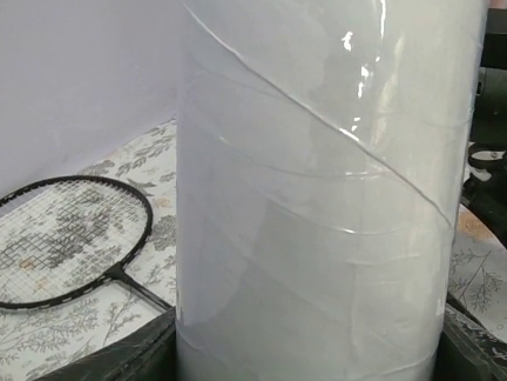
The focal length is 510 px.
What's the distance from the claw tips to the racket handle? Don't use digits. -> four hundred four millimetres
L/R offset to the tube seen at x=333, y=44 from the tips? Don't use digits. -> right: four millimetres
